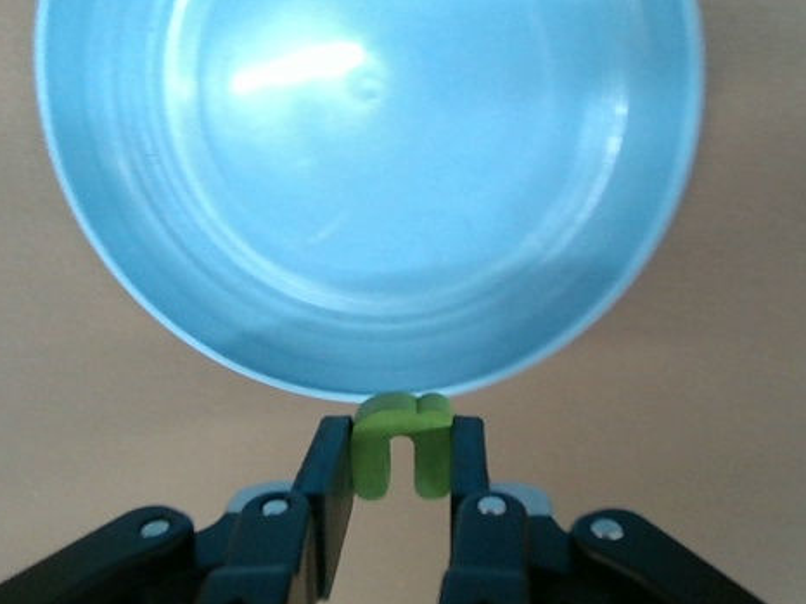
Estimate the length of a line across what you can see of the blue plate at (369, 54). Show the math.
Physical size ≈ 19.9 cm
Edge pixels: (40, 102), (699, 102)
Size in pixels = 699 − 40 = 659 px
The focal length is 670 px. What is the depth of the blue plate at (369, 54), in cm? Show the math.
Depth = focal length × physical size / size in pixels = 670 × 19.9 / 659 = 20.2 cm
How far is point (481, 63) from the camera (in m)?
0.219
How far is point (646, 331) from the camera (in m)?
0.246
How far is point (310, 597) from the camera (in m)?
0.117
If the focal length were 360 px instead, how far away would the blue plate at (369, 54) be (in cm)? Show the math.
Depth = focal length × physical size / size in pixels = 360 × 19.9 / 659 = 10.9 cm
